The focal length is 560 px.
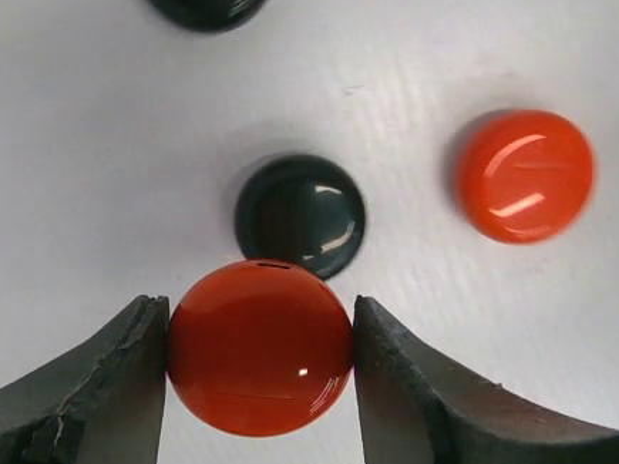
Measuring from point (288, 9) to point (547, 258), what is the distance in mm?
140

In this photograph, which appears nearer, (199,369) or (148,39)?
(199,369)

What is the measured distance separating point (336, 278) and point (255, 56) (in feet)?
0.30

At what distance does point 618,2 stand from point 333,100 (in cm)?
10.8

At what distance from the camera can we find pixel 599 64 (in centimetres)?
21.5

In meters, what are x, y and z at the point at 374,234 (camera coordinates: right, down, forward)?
(0.025, 0.001, 0.223)

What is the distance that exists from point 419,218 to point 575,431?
0.16 m

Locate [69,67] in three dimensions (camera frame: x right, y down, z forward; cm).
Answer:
(-8.7, -6.0, 19.6)

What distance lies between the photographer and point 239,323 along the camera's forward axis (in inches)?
5.12

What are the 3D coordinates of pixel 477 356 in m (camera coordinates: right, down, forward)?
(0.070, 0.052, 0.240)

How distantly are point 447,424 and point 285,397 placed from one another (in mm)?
65

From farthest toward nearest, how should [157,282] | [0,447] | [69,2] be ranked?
1. [157,282]
2. [69,2]
3. [0,447]

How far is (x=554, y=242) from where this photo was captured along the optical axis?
0.23m

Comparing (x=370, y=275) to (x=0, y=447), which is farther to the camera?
(x=370, y=275)

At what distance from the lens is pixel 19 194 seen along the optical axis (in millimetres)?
205

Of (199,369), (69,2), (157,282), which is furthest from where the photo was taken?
(157,282)

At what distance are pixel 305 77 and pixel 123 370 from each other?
0.460ft

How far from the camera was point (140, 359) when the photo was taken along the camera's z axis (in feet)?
0.35

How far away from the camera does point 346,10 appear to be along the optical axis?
0.661 feet

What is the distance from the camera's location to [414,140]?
21.5cm

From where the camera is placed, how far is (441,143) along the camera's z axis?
0.710 feet

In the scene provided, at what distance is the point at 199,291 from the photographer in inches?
5.31
